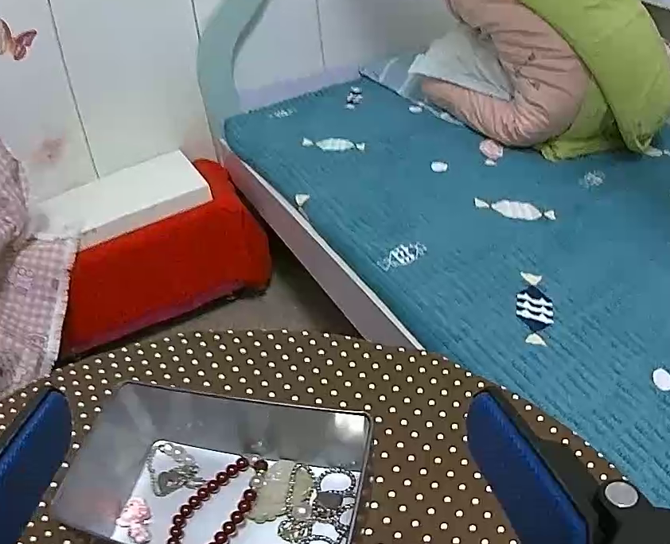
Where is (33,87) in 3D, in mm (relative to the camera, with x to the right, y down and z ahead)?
(-822, -513, 1106)

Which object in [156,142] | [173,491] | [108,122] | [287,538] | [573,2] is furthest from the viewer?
[156,142]

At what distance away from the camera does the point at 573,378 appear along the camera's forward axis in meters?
0.639

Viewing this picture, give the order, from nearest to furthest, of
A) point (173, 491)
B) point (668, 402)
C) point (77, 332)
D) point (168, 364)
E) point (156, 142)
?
point (173, 491) < point (168, 364) < point (668, 402) < point (77, 332) < point (156, 142)

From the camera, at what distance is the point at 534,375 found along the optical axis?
0.655 meters

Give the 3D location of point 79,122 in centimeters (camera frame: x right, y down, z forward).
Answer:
(-72.5, -43.4, 123.1)

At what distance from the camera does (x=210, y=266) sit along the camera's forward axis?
50.93 inches

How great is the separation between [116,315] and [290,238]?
20.42 inches

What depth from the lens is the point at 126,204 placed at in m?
1.193

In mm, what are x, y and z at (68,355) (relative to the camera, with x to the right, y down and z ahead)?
(-731, 241, 1205)

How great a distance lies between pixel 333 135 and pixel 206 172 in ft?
1.291

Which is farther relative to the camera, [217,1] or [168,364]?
[217,1]

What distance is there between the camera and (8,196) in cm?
94.4

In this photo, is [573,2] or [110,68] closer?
[573,2]

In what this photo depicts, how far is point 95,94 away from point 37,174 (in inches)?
11.79

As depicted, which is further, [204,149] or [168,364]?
[204,149]

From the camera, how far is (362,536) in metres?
0.246

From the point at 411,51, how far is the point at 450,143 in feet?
2.072

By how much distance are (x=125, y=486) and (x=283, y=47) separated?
4.688 feet

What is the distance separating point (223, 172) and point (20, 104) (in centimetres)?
64.1

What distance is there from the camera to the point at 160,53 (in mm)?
1247

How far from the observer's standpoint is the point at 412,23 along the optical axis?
158.2 centimetres

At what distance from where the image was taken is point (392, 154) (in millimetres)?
1180
